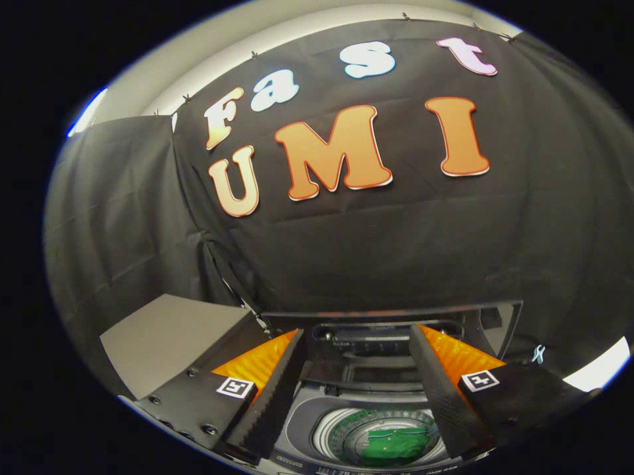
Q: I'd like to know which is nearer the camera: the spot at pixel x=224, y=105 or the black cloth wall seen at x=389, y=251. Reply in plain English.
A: That's the black cloth wall seen at x=389, y=251.
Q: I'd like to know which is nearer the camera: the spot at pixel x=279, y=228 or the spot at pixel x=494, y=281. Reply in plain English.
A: That's the spot at pixel x=494, y=281.
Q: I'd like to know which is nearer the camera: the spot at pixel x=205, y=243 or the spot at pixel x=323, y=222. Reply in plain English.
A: That's the spot at pixel x=323, y=222.
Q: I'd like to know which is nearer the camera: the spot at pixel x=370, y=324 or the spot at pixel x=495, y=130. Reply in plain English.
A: That's the spot at pixel x=370, y=324.
